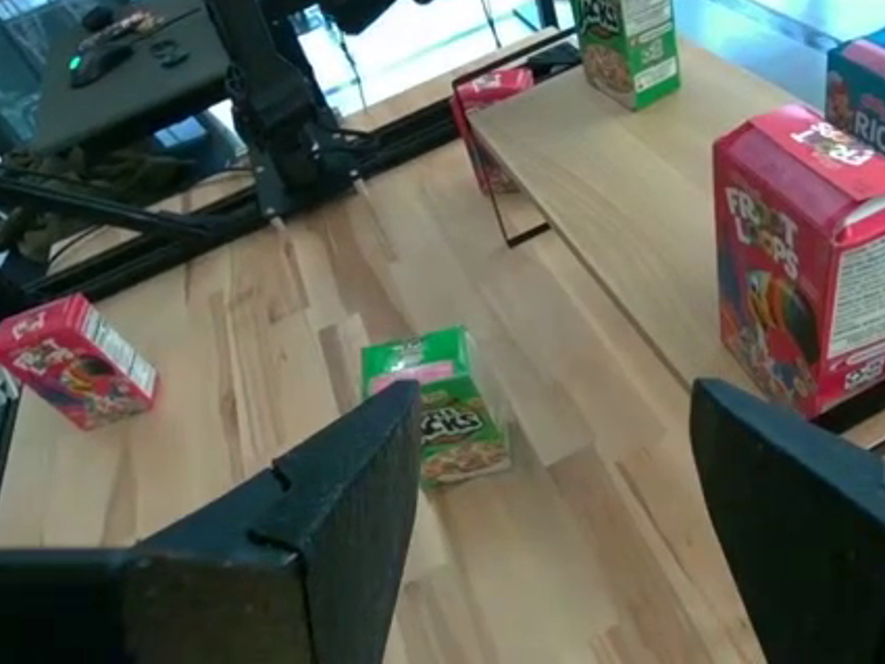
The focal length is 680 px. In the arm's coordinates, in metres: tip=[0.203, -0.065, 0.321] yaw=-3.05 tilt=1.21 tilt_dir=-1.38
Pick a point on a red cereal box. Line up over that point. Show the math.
Red cereal box: pixel (821, 259)
Going straight down, the gripper lands: below the picture
Gap right in the picture ≈ 0.078 m
Gap up in the picture ≈ 0.103 m
Picture right, in the arm's axes = (cos(yaw), sin(yaw)) = (cos(-3.05), sin(-3.05)) = (-0.996, -0.091)
Picture up, in the arm's axes = (-sin(yaw), cos(yaw)) = (0.091, -0.996)
Move = gap right * picture right + gap up * picture up = 0.078 * (-0.996, -0.091) + 0.103 * (0.091, -0.996) = (-0.068, -0.110) m
Goal = tip + move = (0.203, -0.065) + (-0.068, -0.110) = (0.135, -0.175) m
Distance to move = sqrt((-0.068)^2 + (-0.110)^2) = 0.129 m
Lined up before the move (within 0.02 m)? 0.129 >= 0.02, so no
